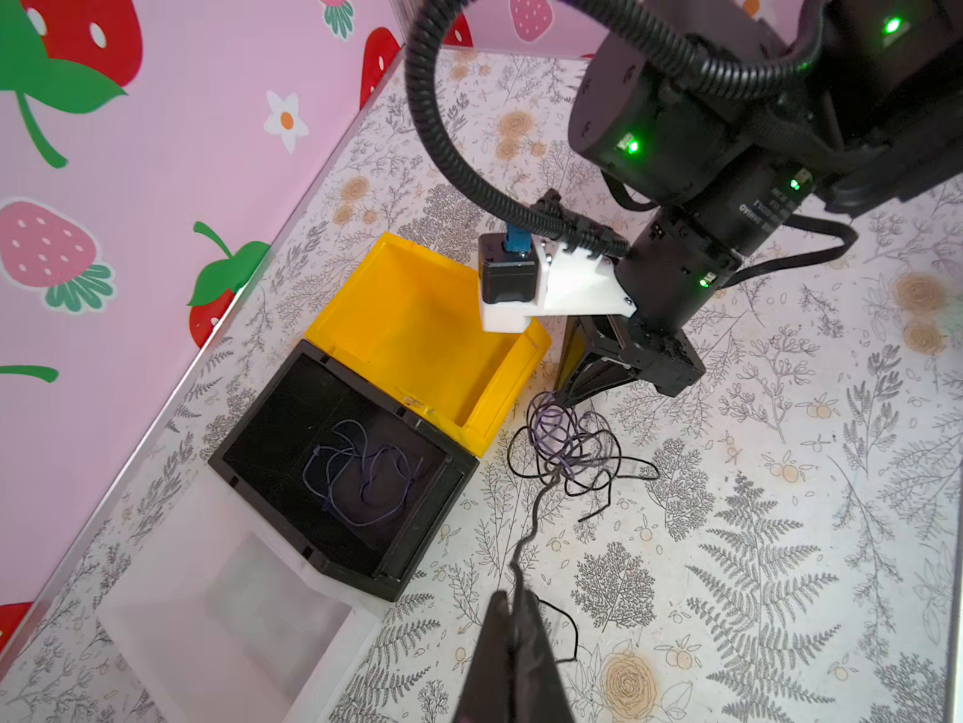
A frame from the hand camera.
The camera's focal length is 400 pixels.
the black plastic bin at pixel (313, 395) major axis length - 18.2 cm
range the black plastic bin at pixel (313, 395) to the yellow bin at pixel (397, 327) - 10.1 cm
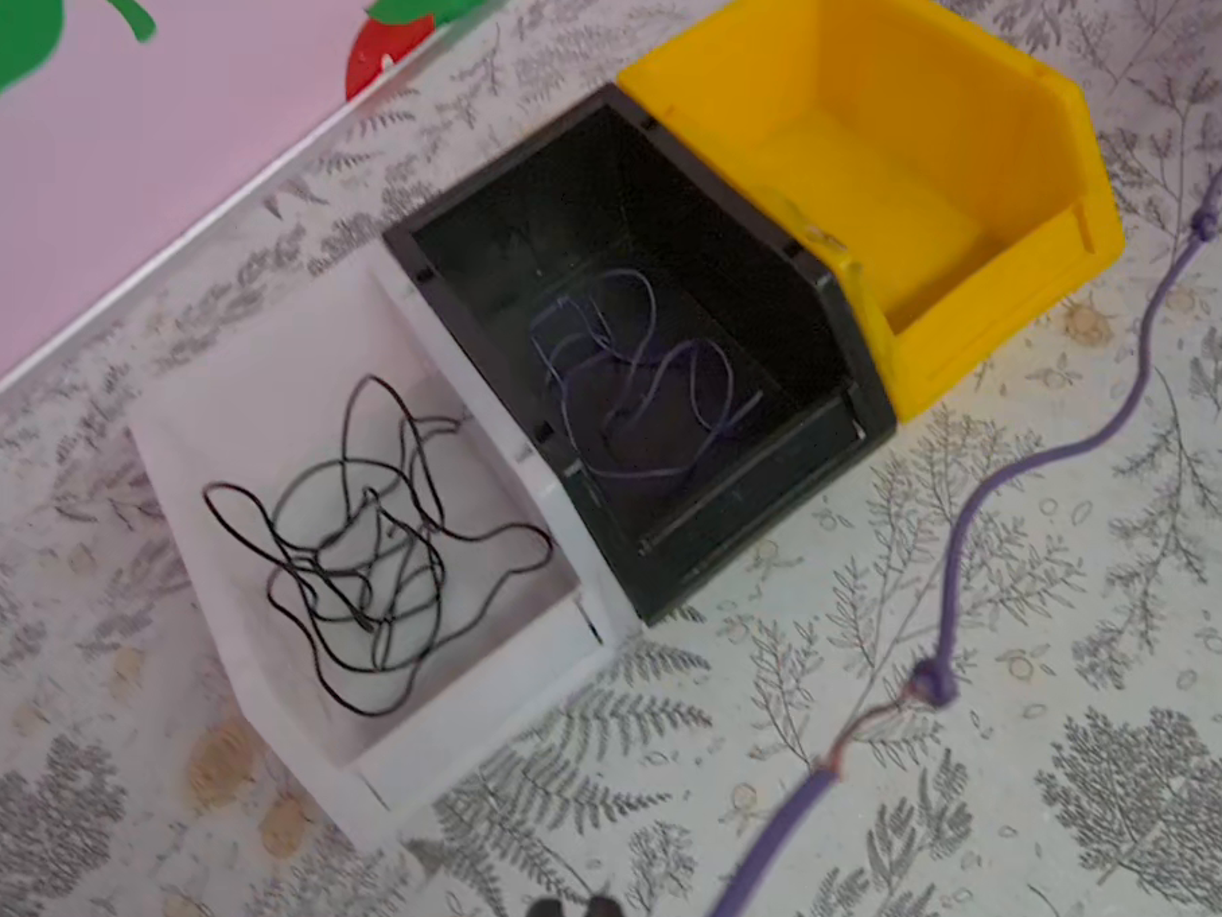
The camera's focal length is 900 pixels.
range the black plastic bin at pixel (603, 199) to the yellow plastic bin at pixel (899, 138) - 14.3 cm
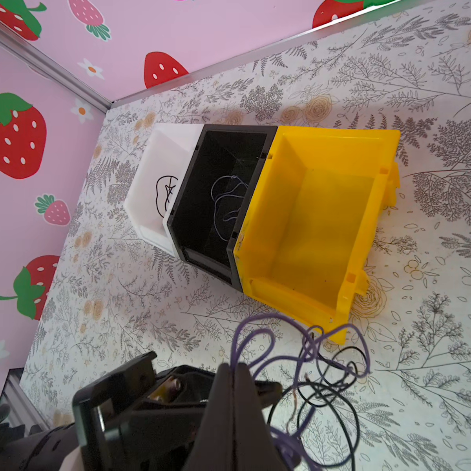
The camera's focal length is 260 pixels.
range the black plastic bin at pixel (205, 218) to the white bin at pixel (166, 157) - 13.9 cm
